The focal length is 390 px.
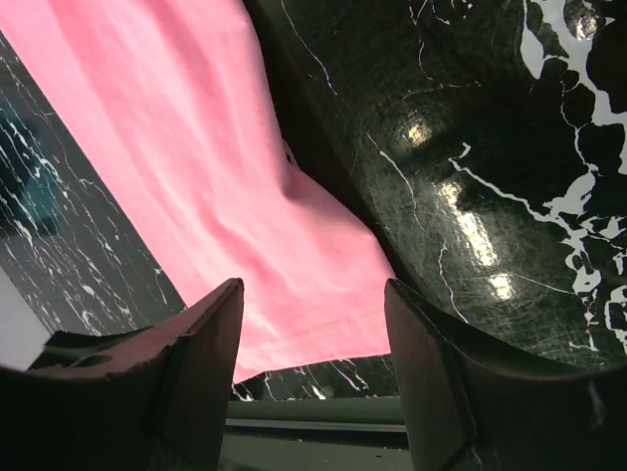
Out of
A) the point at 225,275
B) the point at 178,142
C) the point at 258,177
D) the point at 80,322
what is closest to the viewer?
the point at 258,177

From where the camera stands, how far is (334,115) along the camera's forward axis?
183 millimetres

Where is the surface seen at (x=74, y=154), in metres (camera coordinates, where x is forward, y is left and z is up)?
(0.350, 0.215, 0.073)

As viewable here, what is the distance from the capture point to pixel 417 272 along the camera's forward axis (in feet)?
0.64

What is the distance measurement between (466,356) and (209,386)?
0.07 metres

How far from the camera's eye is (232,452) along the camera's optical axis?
443mm

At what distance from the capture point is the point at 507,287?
6.77 inches

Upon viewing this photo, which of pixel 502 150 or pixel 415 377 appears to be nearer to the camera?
pixel 415 377

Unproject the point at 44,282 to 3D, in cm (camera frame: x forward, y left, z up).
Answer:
(58.2, 40.4, -7.0)

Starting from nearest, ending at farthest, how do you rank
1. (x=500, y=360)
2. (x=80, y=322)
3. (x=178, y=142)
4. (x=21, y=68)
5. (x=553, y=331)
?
1. (x=500, y=360)
2. (x=553, y=331)
3. (x=178, y=142)
4. (x=21, y=68)
5. (x=80, y=322)

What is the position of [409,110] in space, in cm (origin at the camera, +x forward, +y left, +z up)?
(16.2, -4.0, 5.2)

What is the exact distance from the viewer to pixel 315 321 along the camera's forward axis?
0.790 ft

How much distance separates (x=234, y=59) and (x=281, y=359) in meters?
0.18

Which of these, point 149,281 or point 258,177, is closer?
point 258,177

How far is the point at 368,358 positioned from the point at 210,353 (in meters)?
0.16

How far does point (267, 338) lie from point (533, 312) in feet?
0.53

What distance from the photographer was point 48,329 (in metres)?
0.69

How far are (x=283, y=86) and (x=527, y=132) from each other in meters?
0.11

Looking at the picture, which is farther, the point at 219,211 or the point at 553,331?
the point at 219,211

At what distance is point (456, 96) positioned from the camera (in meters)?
0.15

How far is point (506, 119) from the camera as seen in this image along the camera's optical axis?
14.3 centimetres

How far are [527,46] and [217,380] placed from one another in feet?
0.48

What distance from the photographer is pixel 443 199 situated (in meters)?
0.17
